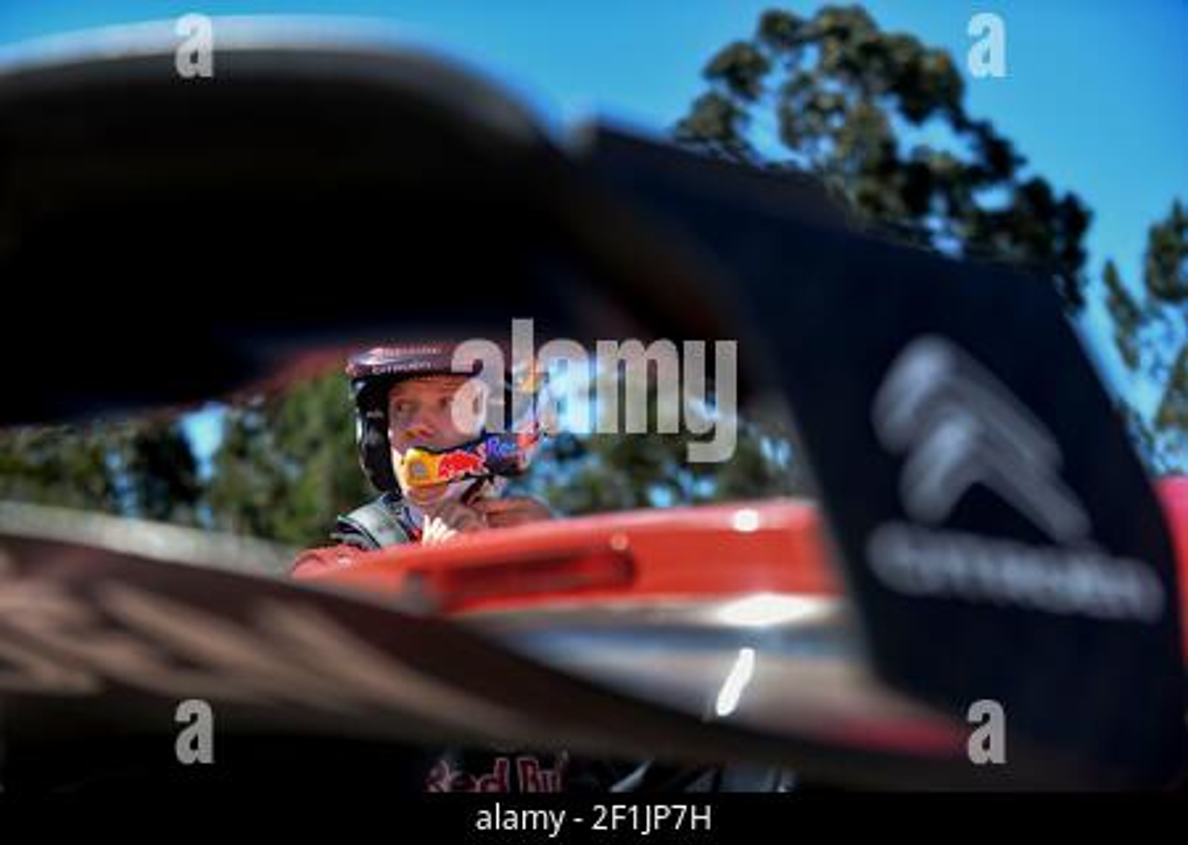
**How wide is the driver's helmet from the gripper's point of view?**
0.24 meters

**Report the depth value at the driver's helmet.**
4.18 meters

